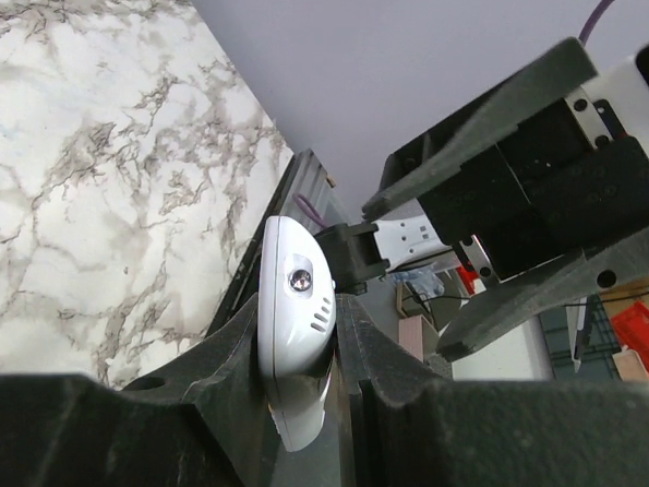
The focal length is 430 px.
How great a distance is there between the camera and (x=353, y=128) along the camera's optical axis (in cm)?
75.2

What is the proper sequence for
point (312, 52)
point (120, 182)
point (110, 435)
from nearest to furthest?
point (110, 435), point (120, 182), point (312, 52)

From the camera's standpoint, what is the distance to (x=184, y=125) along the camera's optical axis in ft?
1.72

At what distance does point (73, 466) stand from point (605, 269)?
211 millimetres

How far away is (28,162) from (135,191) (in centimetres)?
9.9

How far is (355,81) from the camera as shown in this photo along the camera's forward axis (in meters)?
0.69

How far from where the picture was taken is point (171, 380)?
76mm

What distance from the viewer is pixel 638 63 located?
0.634 feet

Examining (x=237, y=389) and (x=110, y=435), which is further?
(x=237, y=389)

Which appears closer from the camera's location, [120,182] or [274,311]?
[274,311]

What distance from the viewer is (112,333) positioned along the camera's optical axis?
35.8 cm

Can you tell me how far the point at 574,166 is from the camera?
0.20 meters

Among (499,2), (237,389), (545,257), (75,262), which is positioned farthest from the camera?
(499,2)

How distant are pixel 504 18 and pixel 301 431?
660 mm

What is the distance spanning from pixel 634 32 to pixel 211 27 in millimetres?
613

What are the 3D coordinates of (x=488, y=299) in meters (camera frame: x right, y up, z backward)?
(0.074, -0.025, -0.192)

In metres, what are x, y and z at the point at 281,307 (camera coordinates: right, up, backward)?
(-0.010, -0.015, -0.101)

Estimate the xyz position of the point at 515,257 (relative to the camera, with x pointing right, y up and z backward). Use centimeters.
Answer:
(10.3, -0.7, -22.9)

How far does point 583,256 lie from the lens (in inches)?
7.41

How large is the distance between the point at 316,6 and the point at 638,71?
0.53 m

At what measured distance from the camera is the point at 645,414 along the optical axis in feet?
0.11

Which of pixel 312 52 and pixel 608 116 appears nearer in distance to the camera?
pixel 608 116

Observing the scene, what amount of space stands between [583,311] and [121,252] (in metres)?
0.67
